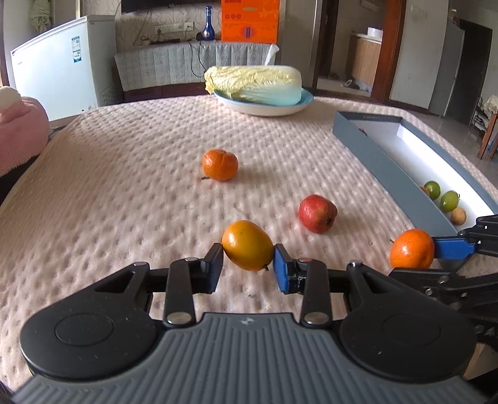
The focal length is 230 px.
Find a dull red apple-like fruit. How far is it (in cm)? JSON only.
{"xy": [317, 213], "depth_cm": 19.8}
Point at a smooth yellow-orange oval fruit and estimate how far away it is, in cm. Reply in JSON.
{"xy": [247, 244], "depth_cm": 14.2}
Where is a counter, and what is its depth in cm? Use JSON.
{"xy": [124, 174], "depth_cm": 26.7}
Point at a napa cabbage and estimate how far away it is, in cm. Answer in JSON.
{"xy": [254, 80], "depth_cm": 40.7}
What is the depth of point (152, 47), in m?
1.389
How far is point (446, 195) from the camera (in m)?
0.225
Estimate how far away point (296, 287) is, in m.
0.103
